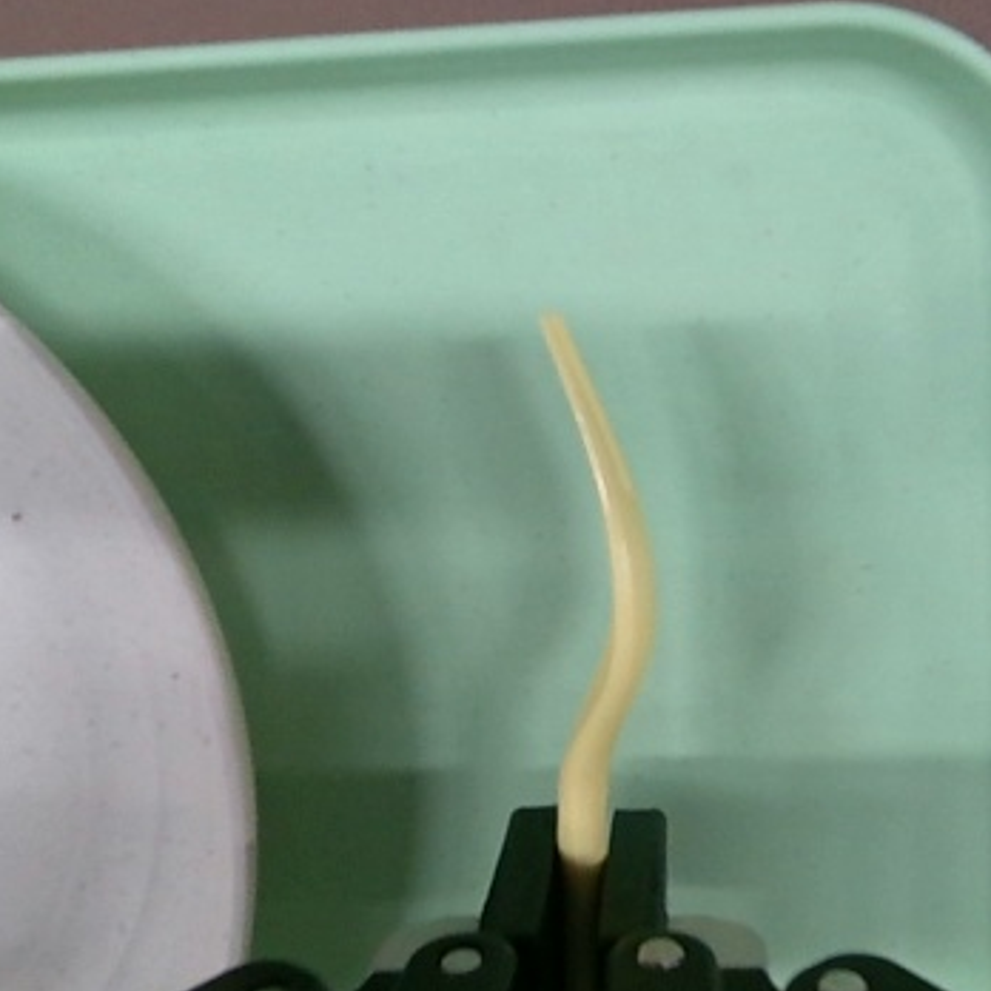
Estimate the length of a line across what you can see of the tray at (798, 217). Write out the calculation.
Physical size ≈ 13.7 cm
Edges: (414, 32), (414, 921)
Size in pixels = 921 - 32 = 889 px
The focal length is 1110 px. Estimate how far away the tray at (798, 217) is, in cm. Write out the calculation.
Depth = focal length * physical size / size in pixels = 1110 * 13.7 / 889 = 17.1 cm
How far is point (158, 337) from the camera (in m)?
0.17
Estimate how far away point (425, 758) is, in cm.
17.3
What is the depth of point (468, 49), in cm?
15.8
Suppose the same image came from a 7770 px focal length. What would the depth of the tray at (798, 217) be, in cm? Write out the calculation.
Depth = focal length * physical size / size in pixels = 7770 * 13.7 / 889 = 119.7 cm
